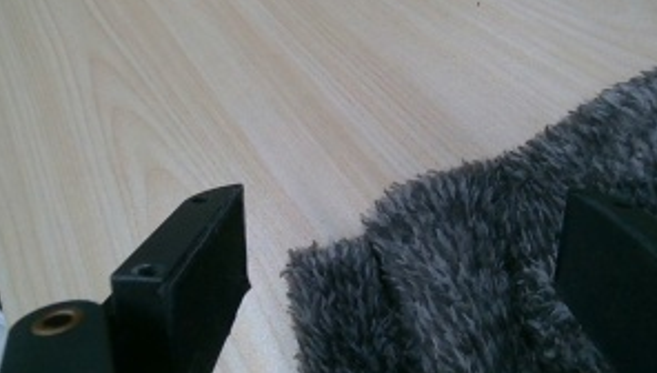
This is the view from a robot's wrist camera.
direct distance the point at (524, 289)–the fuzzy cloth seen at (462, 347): 3 cm
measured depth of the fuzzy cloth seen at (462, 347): 9 cm
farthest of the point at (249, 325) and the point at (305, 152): the point at (305, 152)
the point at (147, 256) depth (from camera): 7 cm
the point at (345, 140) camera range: 17 cm
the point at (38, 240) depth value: 19 cm
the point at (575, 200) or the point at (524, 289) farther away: the point at (524, 289)
